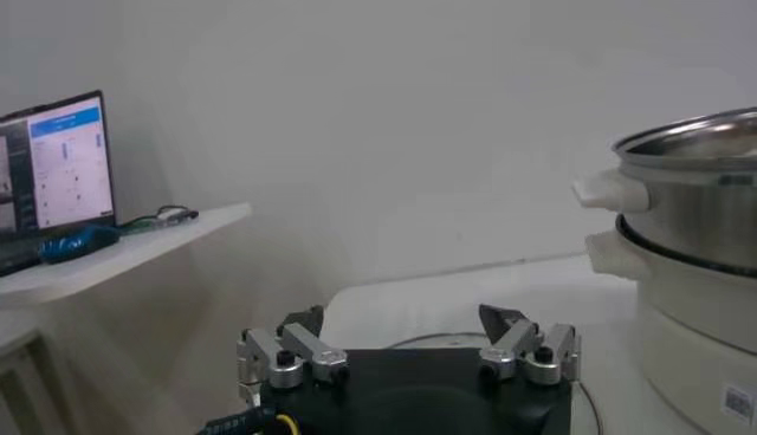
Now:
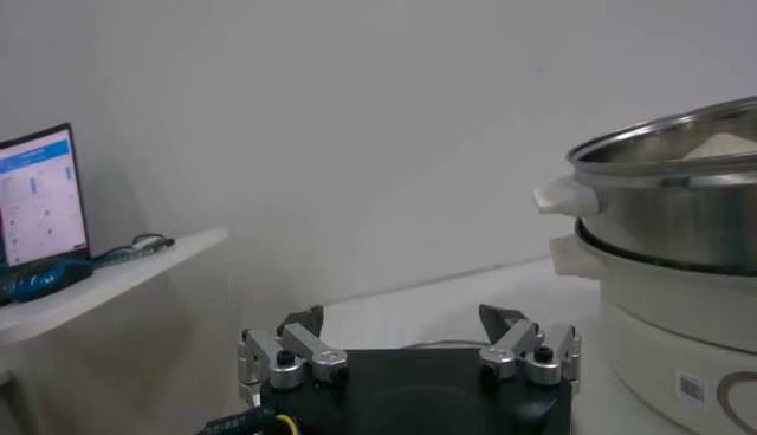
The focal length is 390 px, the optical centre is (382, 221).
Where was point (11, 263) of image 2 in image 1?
[41, 225]
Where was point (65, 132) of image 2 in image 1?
[96, 100]
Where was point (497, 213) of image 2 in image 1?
[525, 205]
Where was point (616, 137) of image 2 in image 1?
[670, 131]
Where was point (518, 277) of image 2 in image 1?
[543, 272]
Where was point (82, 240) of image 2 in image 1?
[109, 207]
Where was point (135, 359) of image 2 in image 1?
[154, 327]
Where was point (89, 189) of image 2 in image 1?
[117, 157]
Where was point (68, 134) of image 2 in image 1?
[99, 101]
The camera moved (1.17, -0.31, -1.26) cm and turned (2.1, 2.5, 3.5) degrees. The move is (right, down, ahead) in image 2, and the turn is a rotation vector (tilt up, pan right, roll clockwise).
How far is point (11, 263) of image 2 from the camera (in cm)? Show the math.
Match in image 1: (41, 225)
Lens distortion: small
Corrected for the turn = (41, 225) rotated by (-2.1, -2.5, -3.5) degrees = (10, 262)
Disparity in x = 10 − 11 = -1 px, too small to triangulate
Estimated depth ≈ 71.5 cm
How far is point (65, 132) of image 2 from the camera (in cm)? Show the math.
Match in image 1: (96, 100)
Lens distortion: small
Corrected for the turn = (96, 100) rotated by (-2.1, -2.5, -3.5) degrees = (65, 130)
Disparity in y = 130 − 132 = -2 px, too small to triangulate
Estimated depth ≈ 70.2 cm
